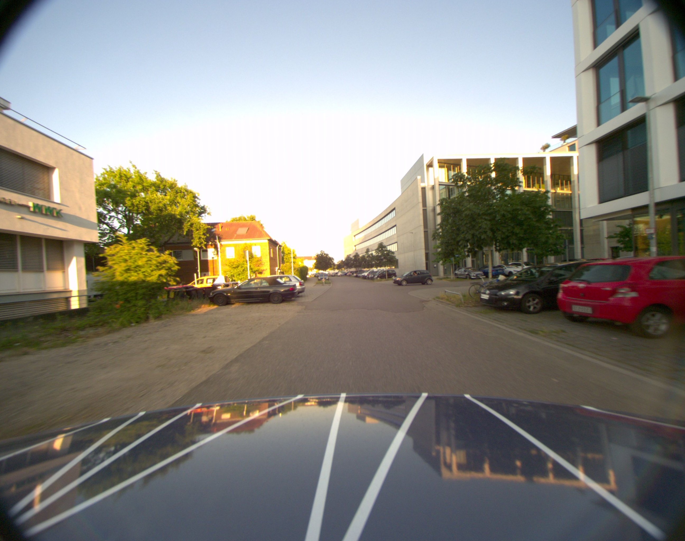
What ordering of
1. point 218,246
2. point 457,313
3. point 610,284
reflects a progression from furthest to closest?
point 218,246 > point 457,313 > point 610,284

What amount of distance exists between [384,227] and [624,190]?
46.8 m

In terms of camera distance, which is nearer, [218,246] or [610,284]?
[610,284]

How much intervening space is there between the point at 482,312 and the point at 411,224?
33.3 meters

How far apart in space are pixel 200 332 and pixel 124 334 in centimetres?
251

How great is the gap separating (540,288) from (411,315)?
12.8ft

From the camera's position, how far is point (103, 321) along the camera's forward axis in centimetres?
796

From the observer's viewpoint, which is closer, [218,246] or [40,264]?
[40,264]

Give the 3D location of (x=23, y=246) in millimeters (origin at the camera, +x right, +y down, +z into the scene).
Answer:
(-14582, -1209, 10941)

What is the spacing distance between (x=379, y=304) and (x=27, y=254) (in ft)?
53.9

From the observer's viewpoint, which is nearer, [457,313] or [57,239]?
[457,313]

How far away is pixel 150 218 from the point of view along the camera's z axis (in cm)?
2221

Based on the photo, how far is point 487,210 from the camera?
11454 mm

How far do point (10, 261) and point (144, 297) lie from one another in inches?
299

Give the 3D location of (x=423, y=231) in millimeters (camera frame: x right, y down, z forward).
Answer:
(11804, -6196, 35714)

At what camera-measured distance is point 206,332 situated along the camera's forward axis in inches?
291

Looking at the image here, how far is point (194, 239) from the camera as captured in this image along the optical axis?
85.8 feet

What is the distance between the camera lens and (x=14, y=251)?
34.7 feet

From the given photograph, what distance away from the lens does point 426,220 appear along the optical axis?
126 feet

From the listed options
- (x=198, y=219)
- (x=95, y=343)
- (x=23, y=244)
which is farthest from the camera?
(x=198, y=219)

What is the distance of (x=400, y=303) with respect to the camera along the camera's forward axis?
38.4 ft

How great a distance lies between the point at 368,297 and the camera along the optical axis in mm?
15207

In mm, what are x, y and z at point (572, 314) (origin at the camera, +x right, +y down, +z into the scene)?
(5202, 937, 5463)
